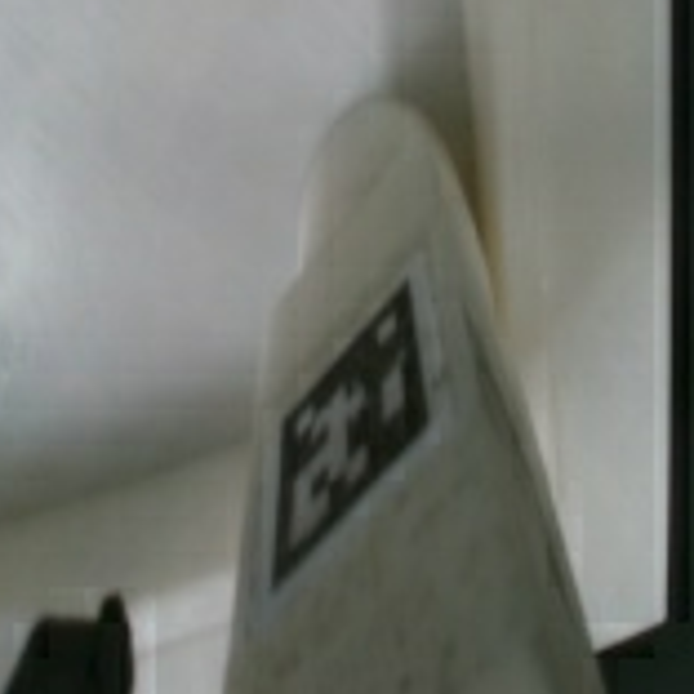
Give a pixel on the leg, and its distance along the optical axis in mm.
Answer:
(415, 473), 71 mm

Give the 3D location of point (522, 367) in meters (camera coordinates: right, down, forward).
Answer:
(0.031, 0.002, 0.122)

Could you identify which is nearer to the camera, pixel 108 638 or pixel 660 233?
pixel 108 638

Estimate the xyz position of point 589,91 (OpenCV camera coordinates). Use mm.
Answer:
(38, -23, 109)

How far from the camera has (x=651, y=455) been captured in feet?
0.414

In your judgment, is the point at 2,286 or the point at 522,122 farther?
the point at 2,286

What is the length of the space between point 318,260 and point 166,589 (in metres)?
0.047

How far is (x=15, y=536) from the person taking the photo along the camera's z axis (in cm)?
15.2

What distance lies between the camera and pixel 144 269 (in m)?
0.141

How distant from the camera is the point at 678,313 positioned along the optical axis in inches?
5.87

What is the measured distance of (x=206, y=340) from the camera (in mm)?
146

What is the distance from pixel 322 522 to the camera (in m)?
0.077

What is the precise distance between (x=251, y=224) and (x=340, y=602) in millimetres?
79

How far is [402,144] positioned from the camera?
12.1cm

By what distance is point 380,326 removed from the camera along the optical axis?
9.1 centimetres

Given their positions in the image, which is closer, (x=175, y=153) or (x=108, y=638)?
(x=108, y=638)

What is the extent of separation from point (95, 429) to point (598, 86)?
10.6 cm
